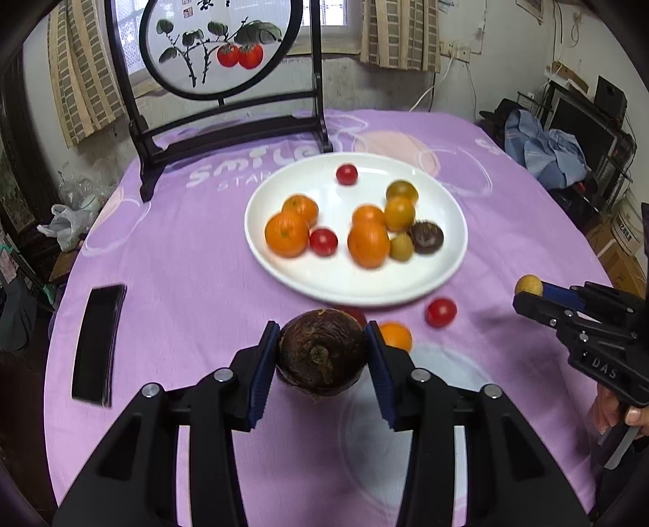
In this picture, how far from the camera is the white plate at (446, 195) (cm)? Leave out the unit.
28.8
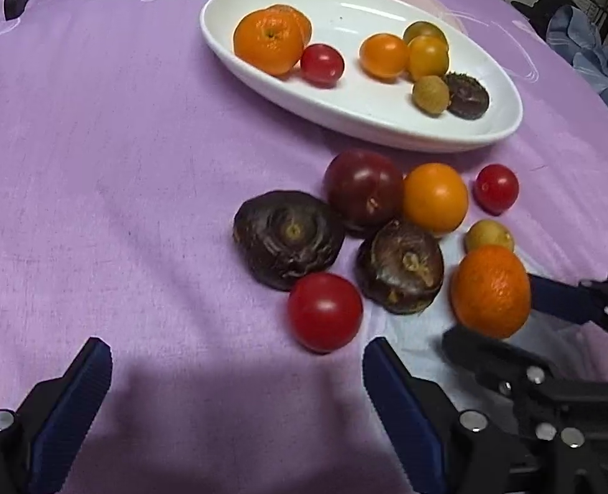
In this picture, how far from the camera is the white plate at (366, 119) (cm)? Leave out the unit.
18.4
